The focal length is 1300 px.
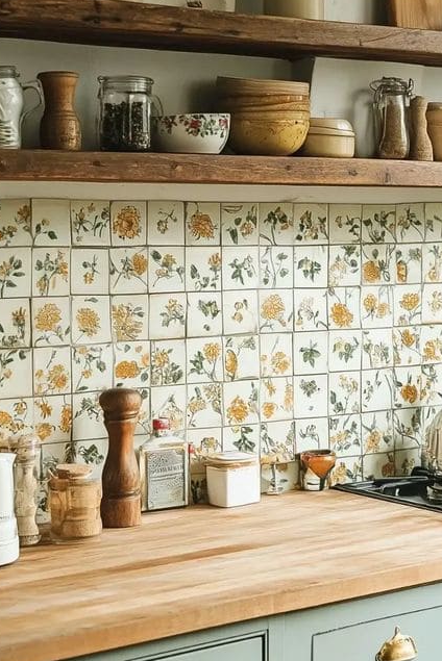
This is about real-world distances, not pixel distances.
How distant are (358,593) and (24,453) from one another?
76 centimetres

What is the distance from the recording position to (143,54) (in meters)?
2.85

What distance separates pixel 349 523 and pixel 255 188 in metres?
0.79

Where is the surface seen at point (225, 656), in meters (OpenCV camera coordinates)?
(0.01, 0.57, 2.28)

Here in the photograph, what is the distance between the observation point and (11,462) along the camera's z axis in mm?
2506

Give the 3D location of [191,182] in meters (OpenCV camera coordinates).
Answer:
(-0.06, -0.30, 2.63)

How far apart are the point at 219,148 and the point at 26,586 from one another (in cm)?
98

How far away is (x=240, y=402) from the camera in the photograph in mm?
3133

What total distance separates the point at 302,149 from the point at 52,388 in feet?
2.54

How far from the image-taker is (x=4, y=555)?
8.16ft

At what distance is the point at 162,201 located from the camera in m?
2.97

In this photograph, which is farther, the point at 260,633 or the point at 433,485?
the point at 433,485

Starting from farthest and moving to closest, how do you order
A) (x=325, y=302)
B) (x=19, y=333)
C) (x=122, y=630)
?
(x=325, y=302) → (x=19, y=333) → (x=122, y=630)

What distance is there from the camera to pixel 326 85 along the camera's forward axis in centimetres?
302

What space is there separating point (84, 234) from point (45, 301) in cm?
17

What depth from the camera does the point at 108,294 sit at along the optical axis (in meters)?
2.90

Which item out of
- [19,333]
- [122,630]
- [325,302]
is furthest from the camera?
[325,302]

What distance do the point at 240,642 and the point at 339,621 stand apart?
231 mm

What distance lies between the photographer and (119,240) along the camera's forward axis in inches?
114

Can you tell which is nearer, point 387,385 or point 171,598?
point 171,598

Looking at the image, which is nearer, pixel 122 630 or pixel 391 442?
pixel 122 630

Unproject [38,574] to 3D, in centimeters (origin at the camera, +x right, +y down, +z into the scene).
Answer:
(-34, 46, 244)

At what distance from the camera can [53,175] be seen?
96.8 inches
